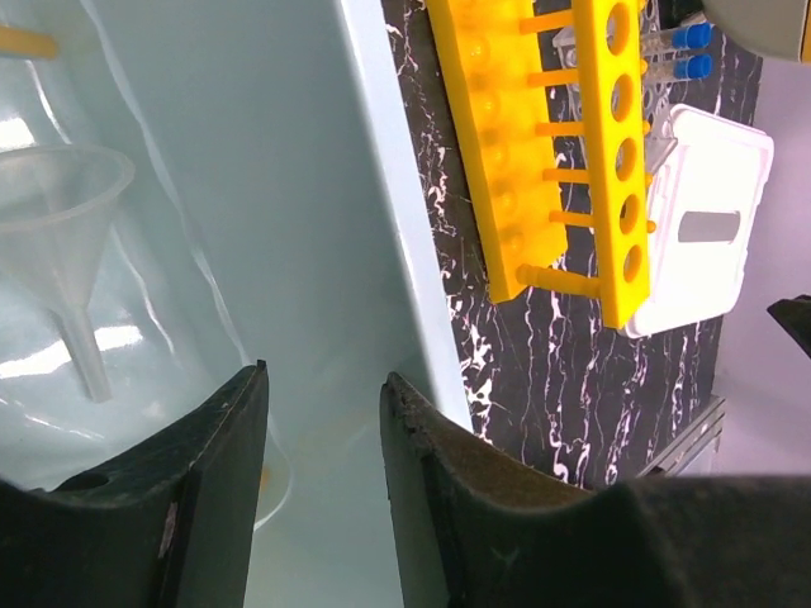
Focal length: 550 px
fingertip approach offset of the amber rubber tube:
4.2 inches
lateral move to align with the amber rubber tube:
4.0 inches to the left
